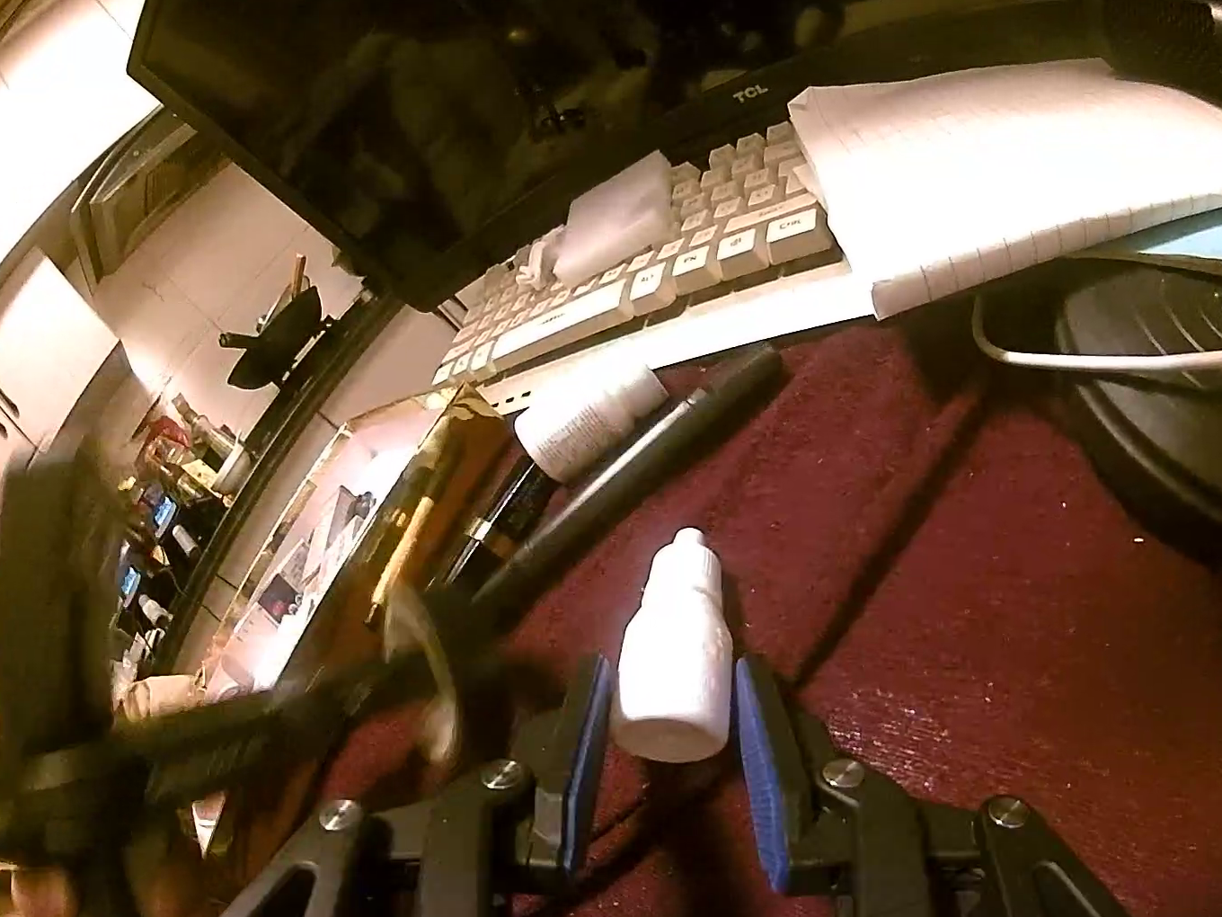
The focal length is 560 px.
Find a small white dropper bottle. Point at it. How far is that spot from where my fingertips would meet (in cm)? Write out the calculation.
Where the fingertips would meet: at (677, 677), depth ~ 12.9 cm
Small white dropper bottle: at (673, 662), depth ~ 11.3 cm
Forward = object depth - fingertip depth = 11.3 - 12.9 = -1.6 cm
Right of the fingertips ~ -0.1 cm
Down from the fingertips ~ -0.8 cm
Distance = sqrt(forward**2 + right**2 + down**2) = sqrt((-1.6)**2 + (-0.1)**2 + (-0.8)**2) = 1.8 cm
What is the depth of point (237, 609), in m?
0.337
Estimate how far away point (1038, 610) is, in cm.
9.7
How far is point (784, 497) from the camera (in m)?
0.155
